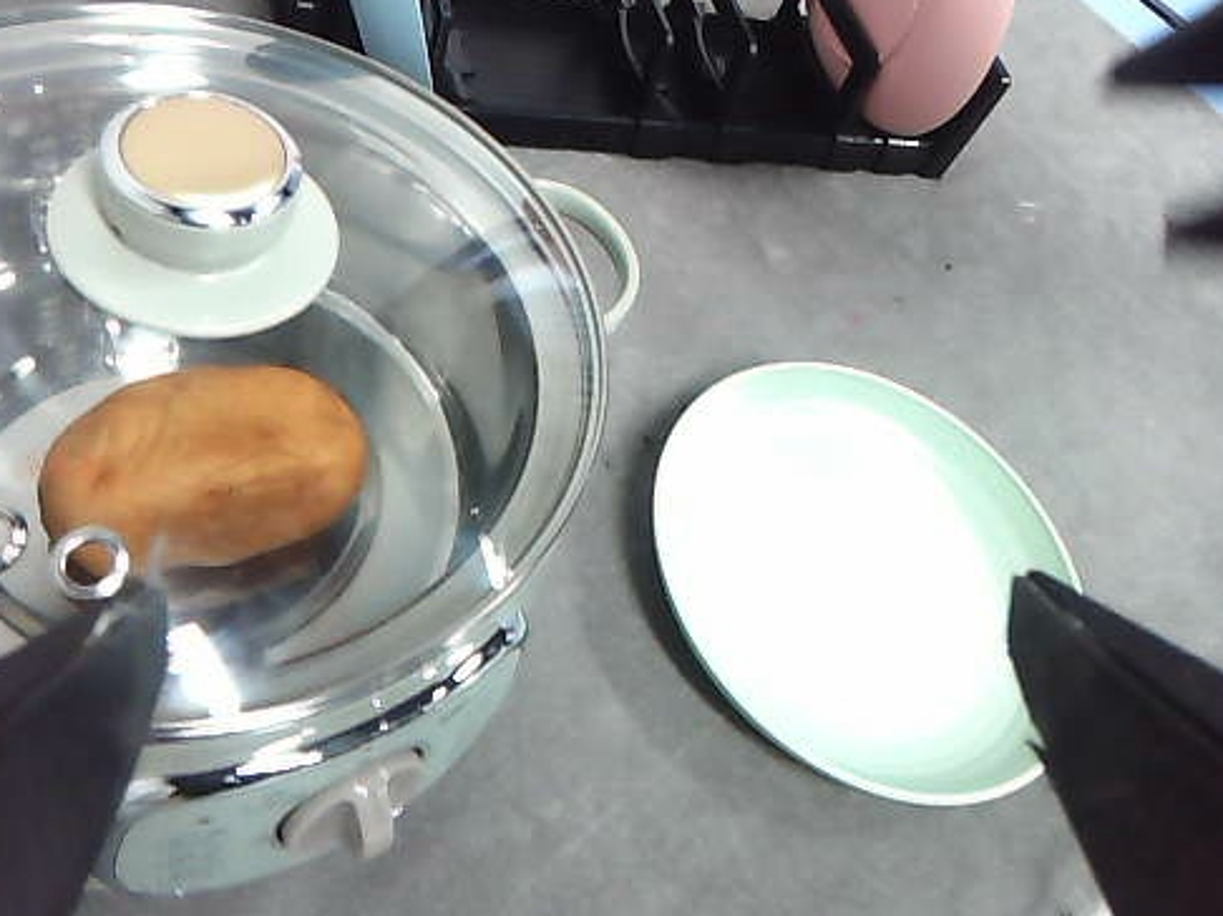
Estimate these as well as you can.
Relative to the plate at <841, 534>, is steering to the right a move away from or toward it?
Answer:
Toward.
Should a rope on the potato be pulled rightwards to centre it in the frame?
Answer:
Yes.
